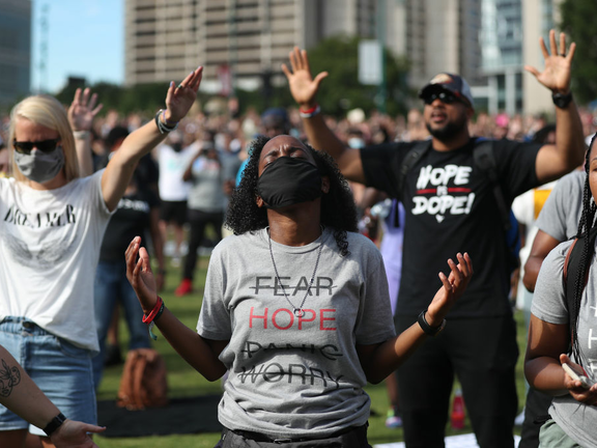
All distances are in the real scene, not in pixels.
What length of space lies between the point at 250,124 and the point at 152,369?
448 inches

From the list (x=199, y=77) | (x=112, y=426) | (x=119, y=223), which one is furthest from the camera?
(x=119, y=223)

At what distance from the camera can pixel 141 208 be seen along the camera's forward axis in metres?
7.61

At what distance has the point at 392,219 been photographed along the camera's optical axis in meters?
6.27

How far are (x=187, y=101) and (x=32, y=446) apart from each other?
5.83 ft

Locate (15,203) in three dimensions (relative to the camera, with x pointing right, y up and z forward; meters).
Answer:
(-1.33, 0.09, 3.91)

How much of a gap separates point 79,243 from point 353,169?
167 centimetres

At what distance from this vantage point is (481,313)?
426 centimetres

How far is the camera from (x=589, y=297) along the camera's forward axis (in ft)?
8.87

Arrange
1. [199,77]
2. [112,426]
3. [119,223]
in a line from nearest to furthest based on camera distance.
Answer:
[199,77] → [112,426] → [119,223]

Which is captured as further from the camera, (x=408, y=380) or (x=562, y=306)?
(x=408, y=380)

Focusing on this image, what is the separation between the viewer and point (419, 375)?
14.1 feet

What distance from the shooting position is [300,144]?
3111 mm

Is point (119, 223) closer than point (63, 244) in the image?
No

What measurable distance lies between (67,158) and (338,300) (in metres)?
1.73

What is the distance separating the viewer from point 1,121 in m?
17.2

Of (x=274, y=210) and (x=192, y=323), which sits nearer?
(x=274, y=210)

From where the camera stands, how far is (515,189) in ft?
14.6

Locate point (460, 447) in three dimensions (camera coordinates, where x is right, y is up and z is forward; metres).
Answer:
(1.06, -1.47, 5.58)

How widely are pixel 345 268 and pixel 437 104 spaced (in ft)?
5.99

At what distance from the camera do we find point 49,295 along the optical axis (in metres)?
3.77

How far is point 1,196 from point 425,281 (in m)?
2.13

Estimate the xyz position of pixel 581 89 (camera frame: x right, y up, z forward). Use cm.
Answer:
(672, 318, 2024)
